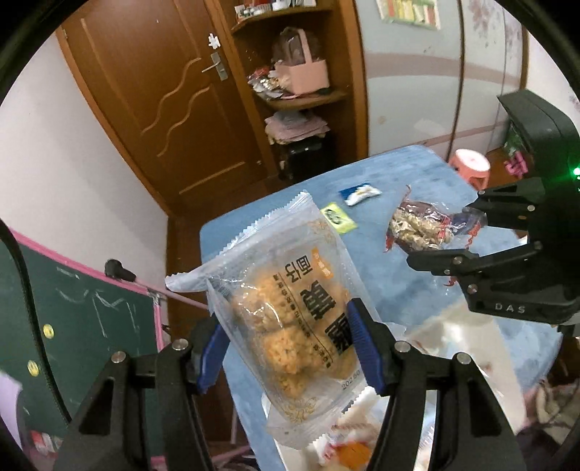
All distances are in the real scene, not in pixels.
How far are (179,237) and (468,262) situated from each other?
1.671 m

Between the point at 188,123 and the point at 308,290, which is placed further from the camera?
the point at 188,123

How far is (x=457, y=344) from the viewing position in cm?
25.6

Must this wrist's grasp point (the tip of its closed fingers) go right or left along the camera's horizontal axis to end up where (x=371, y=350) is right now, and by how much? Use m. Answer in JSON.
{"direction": "right", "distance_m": 0.034}

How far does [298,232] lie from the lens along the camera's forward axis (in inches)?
4.94

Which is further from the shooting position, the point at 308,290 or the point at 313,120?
the point at 313,120

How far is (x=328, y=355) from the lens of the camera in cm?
10.1

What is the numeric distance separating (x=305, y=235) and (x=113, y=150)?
1504 mm

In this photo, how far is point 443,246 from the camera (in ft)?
0.476

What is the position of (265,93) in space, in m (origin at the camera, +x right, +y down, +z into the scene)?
(-0.115, -0.775, 0.937)

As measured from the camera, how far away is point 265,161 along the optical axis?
5.079ft

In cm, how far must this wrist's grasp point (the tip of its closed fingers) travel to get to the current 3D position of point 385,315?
25.9

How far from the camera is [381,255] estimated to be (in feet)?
1.252

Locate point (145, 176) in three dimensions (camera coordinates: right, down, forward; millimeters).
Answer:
(-996, -482, 1280)

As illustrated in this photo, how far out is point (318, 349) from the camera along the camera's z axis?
0.326 ft

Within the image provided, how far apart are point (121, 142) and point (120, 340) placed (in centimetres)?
125.4

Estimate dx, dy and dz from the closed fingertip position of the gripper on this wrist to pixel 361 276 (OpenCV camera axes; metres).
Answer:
(0.127, 0.018, 0.240)

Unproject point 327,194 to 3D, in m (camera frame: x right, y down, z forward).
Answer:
(0.089, -0.117, 0.493)

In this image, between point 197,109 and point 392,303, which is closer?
point 392,303

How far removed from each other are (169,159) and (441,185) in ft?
4.931

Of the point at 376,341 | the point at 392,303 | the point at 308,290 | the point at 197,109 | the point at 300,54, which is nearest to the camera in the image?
the point at 376,341

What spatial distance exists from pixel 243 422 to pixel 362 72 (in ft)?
3.564

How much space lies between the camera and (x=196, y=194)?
155.5cm

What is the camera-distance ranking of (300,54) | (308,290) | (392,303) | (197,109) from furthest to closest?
(197,109) > (300,54) > (392,303) > (308,290)

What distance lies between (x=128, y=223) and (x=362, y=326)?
1328mm

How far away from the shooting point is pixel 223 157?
1.422 m

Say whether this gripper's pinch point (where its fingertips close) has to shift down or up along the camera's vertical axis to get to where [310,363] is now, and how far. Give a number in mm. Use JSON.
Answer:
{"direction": "down", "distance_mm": 22}
